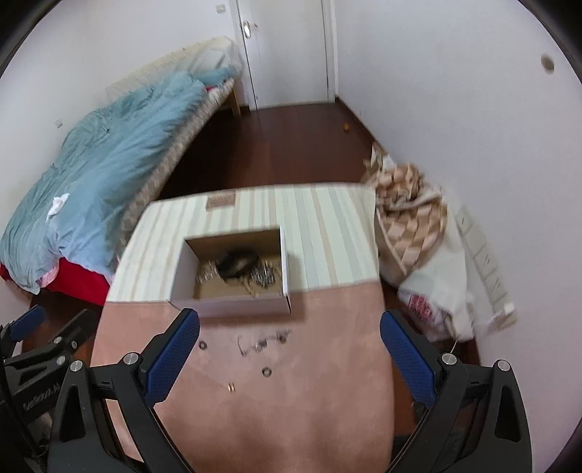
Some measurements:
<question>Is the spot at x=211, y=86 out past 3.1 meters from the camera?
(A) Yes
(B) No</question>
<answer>B</answer>
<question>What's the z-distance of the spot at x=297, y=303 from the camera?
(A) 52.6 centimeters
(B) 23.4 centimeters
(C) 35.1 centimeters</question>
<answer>C</answer>
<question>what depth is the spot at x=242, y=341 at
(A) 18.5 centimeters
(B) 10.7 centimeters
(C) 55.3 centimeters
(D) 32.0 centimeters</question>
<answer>D</answer>
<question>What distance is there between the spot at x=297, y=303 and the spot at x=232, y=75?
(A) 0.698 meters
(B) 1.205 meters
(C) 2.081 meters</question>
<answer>C</answer>
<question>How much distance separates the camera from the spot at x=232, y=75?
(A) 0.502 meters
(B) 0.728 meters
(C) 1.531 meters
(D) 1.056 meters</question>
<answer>C</answer>
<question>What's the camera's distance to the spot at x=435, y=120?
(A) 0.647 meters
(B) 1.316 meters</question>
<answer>A</answer>
